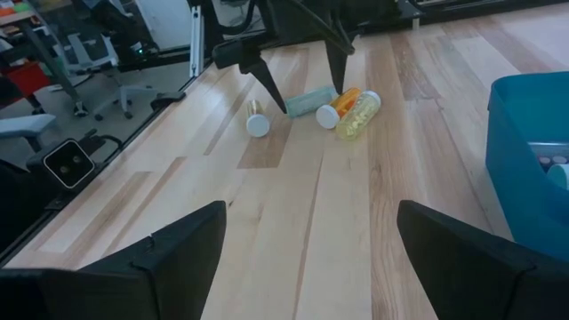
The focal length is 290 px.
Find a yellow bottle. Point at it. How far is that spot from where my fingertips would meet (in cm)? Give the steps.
Where the fingertips would meet: pixel (313, 210), depth ≈ 10.9 cm
Yellow bottle: pixel (352, 124), depth ≈ 30.7 cm
Ahead = object depth − fingertip depth = 30.7 − 10.9 = 19.8 cm
Right of the fingertips ≈ 6.1 cm
Down from the fingertips ≈ -5.8 cm
Straight-line distance = √(ahead² + right² + down²) = √(19.8² + 6.1² + (-5.8)²) = 21.5 cm
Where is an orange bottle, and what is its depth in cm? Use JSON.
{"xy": [331, 112], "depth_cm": 31.1}
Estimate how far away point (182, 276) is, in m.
0.072
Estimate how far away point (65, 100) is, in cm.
316.6
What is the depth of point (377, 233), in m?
0.207
